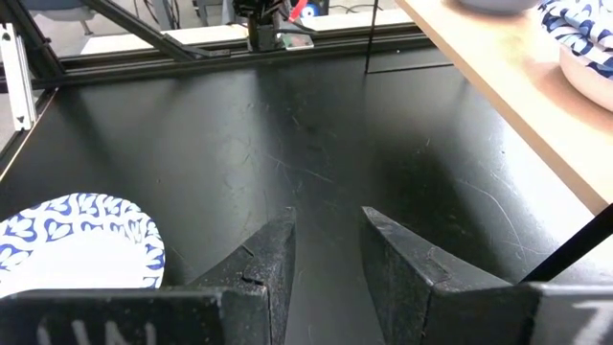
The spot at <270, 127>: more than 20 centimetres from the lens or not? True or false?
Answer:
True
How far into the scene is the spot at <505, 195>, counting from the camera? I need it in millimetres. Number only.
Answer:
348
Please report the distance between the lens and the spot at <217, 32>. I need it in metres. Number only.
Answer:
0.624
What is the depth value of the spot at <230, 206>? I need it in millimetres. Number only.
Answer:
347
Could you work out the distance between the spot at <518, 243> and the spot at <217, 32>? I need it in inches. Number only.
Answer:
24.1
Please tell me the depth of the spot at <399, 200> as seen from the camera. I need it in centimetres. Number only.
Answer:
34.7
